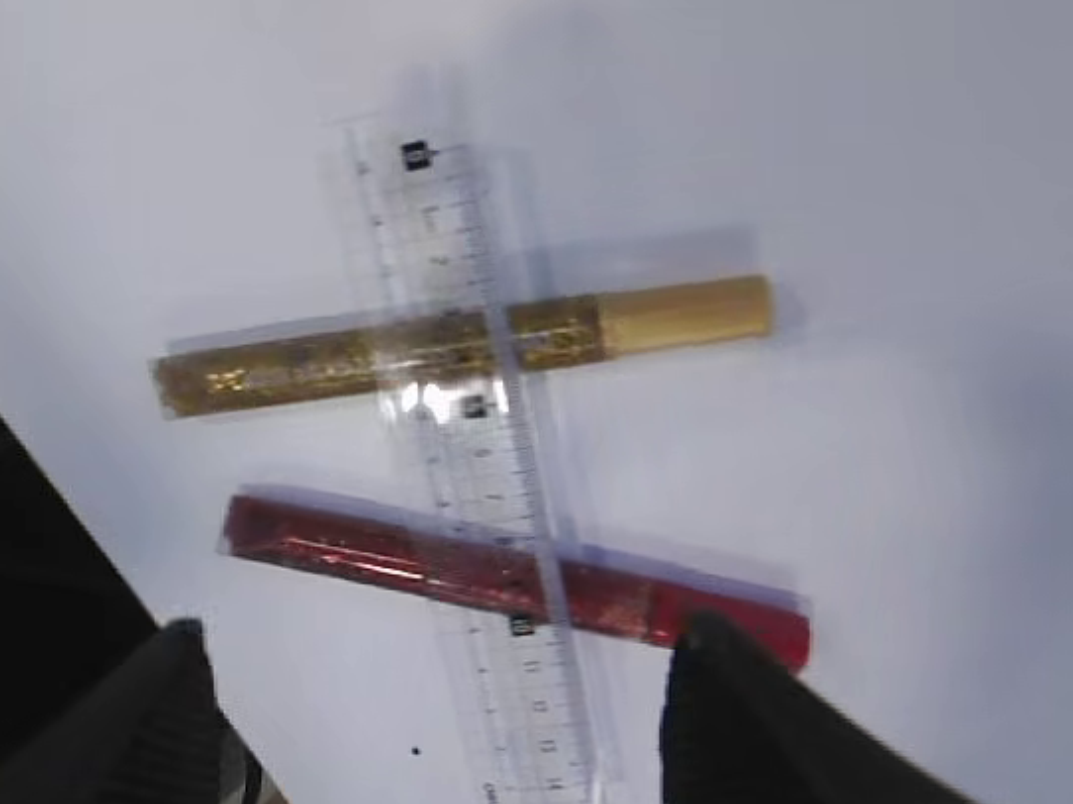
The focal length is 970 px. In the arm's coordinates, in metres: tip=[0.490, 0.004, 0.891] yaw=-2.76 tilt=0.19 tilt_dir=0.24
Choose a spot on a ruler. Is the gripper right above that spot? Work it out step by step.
Ruler: at (478, 478)
Spot straight below the gripper: (505, 404)
Gap right in the picture: about -0.007 m
Gap up in the picture: about -0.019 m
Picture right, in the arm's axes = (cos(yaw), sin(yaw)) = (cos(-2.76), sin(-2.76)) = (-0.928, -0.372)
Picture up, in the arm's axes = (-sin(yaw), cos(yaw)) = (0.372, -0.928)
Move = gap right * picture right + gap up * picture up = -0.007 * (-0.928, -0.372) + (-0.019) * (0.372, -0.928) = (-0.001, 0.020) m
Goal = tip + move = (0.490, 0.004) + (-0.001, 0.020) = (0.489, 0.024) m
Distance to move = sqrt((-0.001)^2 + 0.020^2) = 0.02002 m
Lined up (within 0.02 m)? 0.02002 >= 0.02, so no
